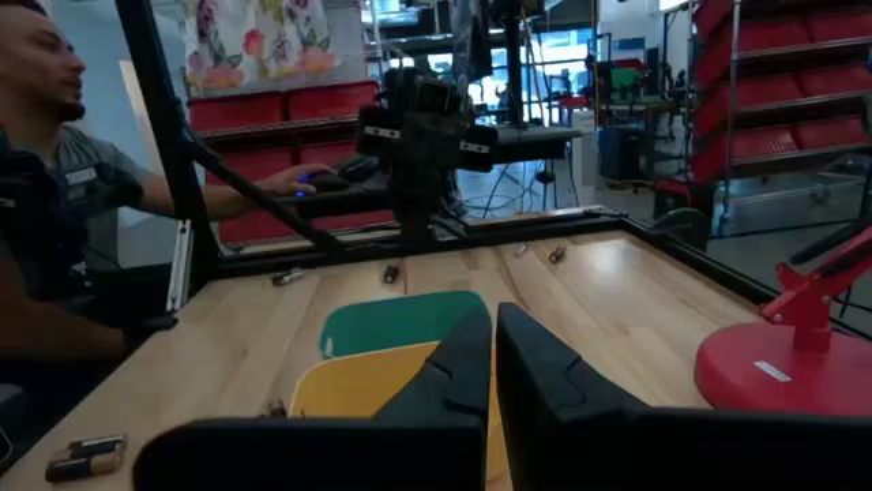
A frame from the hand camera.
Prompt: so is the yellow tray @ (x=349, y=383) left of the tool tip or what
Write 1 for yes and 0 for no.
Response: 1

Prompt: so is the Duracell battery @ (x=101, y=464) left of the tool tip or what
Write 1 for yes and 0 for no.
Response: 1

Prompt: Tell me how much farther the gripper must advance to line up with the yellow tray @ (x=349, y=383). Reply in plain English.
Response: The yellow tray @ (x=349, y=383) is 7.8 inches ahead.

